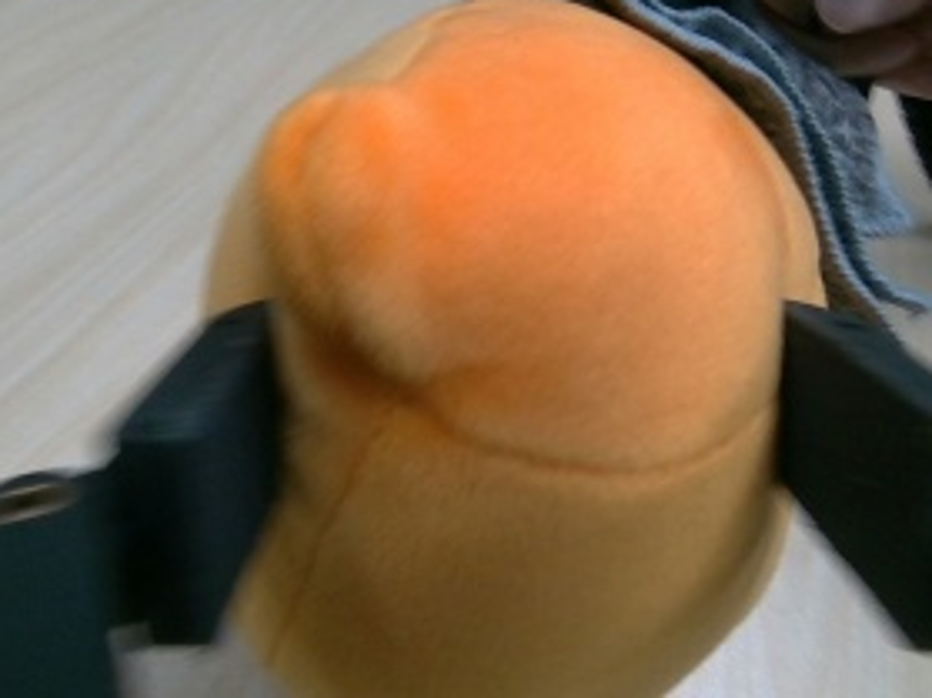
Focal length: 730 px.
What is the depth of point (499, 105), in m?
0.080
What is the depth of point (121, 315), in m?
0.232
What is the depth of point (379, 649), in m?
0.081
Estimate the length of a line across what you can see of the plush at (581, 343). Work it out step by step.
Physical span ≈ 5.9 cm
Edge pixels: (275, 343), (780, 343)
Span in pixels = 780 - 275 = 505 px
